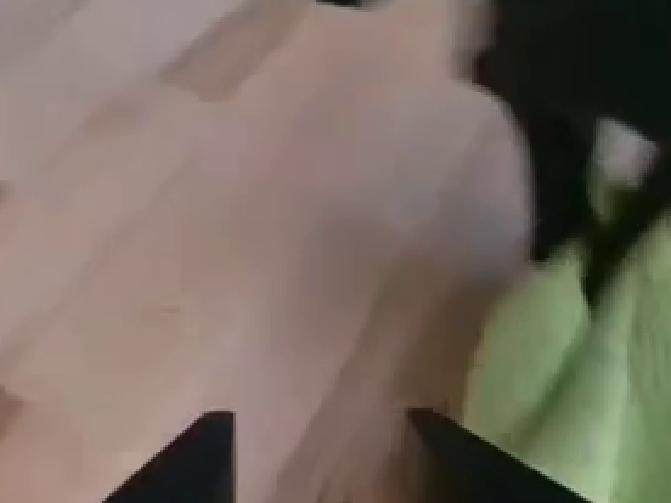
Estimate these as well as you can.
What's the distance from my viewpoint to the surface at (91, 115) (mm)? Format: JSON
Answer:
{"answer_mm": 278}
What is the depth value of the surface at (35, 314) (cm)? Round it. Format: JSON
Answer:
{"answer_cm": 22}
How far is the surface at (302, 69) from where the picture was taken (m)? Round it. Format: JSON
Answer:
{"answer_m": 0.30}
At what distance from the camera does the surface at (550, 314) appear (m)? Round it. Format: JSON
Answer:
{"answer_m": 0.22}
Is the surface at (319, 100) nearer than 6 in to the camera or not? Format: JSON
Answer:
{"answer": false}
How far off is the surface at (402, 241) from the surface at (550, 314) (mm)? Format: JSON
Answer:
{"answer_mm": 52}
